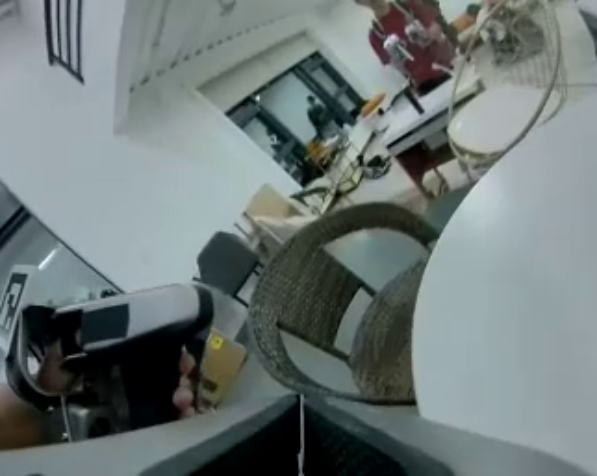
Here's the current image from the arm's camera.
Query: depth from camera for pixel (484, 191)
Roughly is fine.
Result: Roughly 12 in
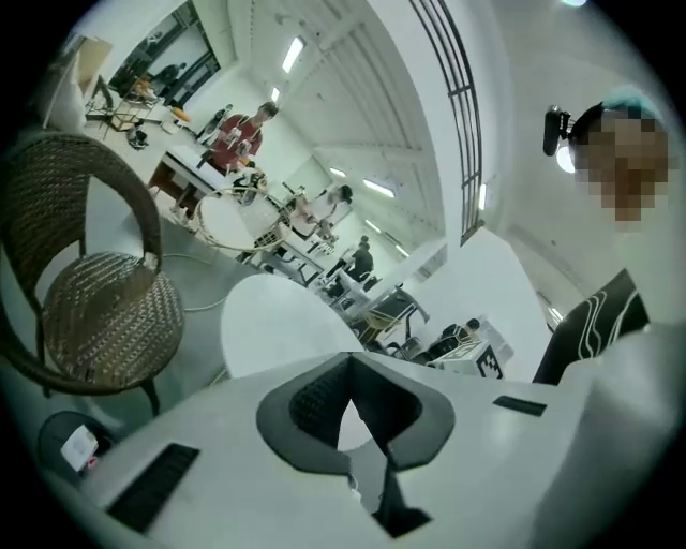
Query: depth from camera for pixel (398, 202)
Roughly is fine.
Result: Roughly 151 in
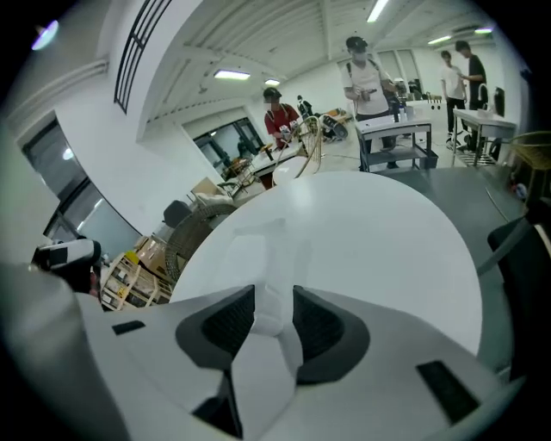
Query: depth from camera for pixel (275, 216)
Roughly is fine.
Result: Roughly 10 in
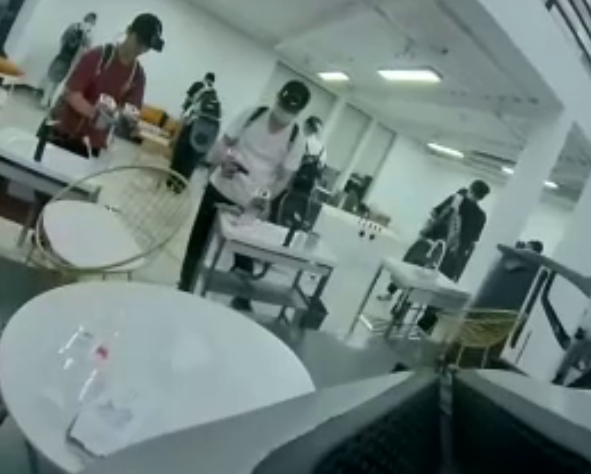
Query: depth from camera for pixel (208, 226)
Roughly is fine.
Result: Roughly 89 in
